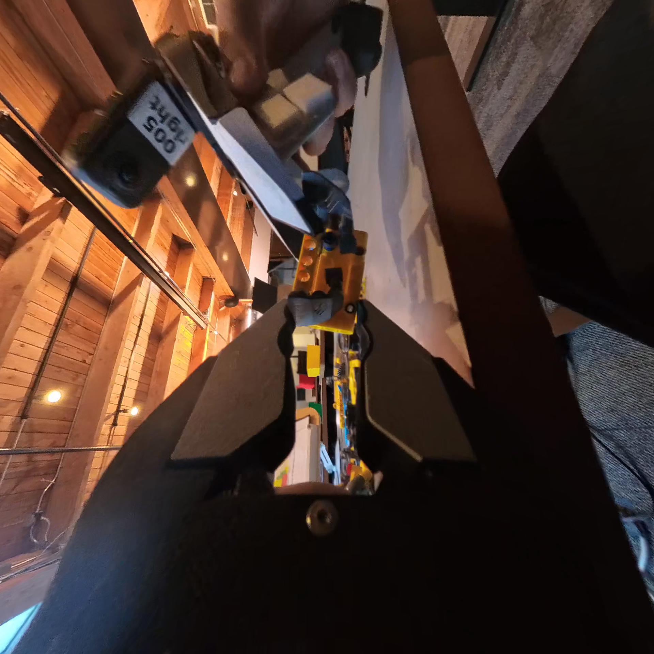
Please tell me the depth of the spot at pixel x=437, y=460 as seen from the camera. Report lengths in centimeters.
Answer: 6.3
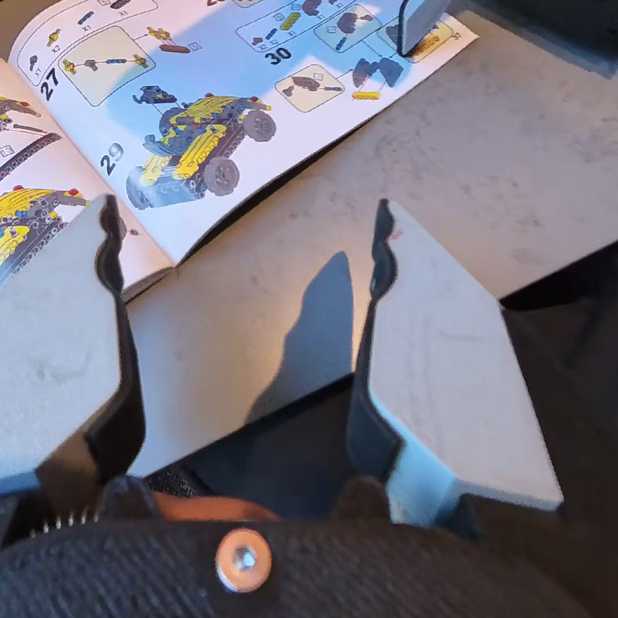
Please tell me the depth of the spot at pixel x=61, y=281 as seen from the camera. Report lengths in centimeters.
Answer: 8.9
